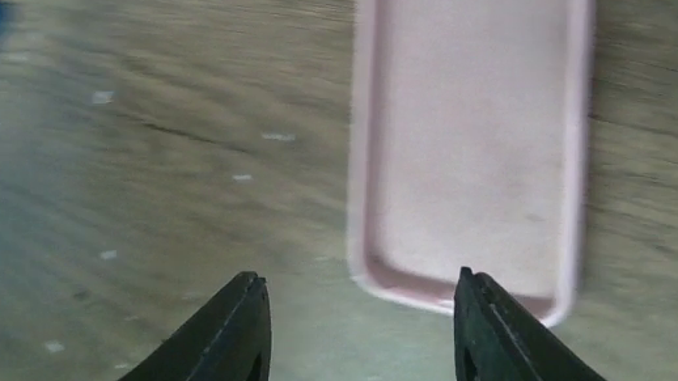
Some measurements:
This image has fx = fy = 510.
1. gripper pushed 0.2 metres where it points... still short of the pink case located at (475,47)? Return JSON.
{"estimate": false}
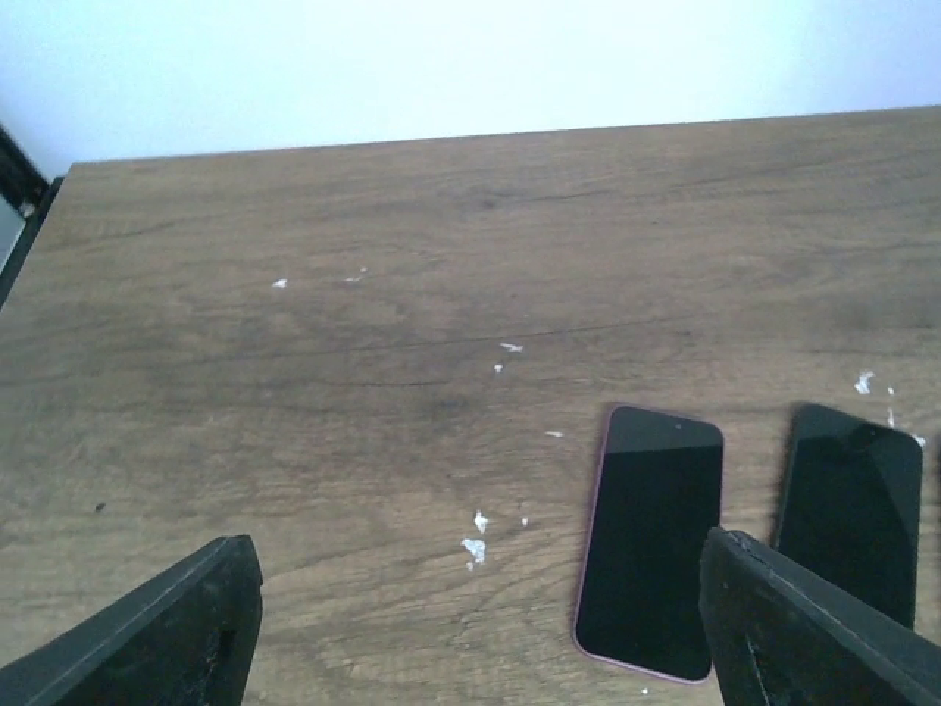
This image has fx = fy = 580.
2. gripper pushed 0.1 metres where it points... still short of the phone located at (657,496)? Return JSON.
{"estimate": true}
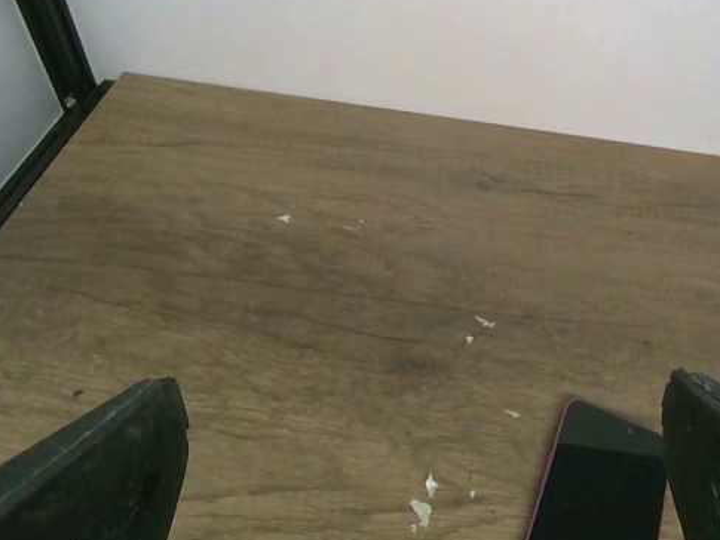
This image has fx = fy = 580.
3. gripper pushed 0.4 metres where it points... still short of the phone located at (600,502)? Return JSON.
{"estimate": false}
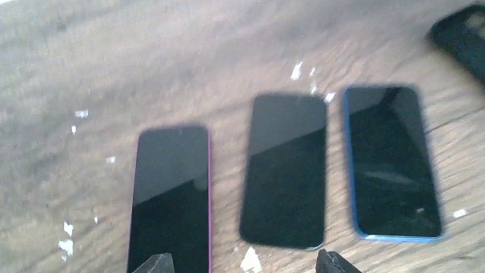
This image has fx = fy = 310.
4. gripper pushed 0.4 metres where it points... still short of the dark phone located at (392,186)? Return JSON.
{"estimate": false}
